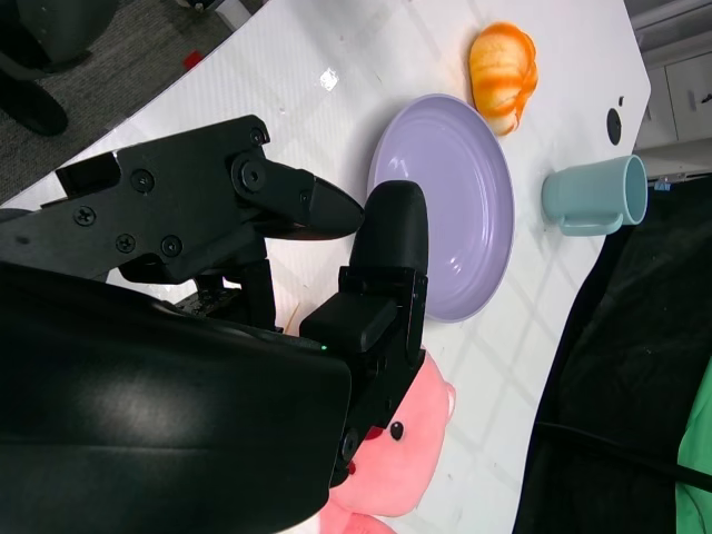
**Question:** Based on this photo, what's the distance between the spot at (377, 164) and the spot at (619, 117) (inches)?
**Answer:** 22.9in

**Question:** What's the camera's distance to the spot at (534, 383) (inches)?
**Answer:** 21.1in

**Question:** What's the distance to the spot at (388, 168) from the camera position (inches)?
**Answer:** 14.4in

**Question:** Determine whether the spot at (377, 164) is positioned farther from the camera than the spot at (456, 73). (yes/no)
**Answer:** No

